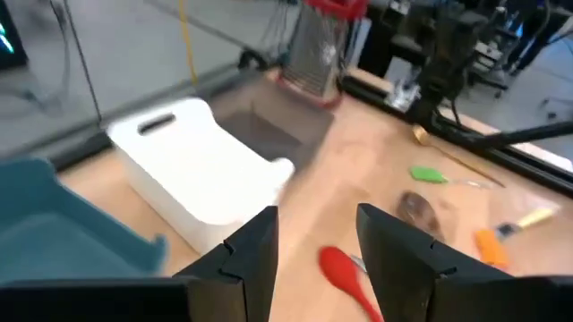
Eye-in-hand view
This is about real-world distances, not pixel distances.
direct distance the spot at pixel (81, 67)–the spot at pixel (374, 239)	2509mm
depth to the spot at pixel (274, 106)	523mm
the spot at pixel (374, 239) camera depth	88mm
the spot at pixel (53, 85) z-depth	1799mm
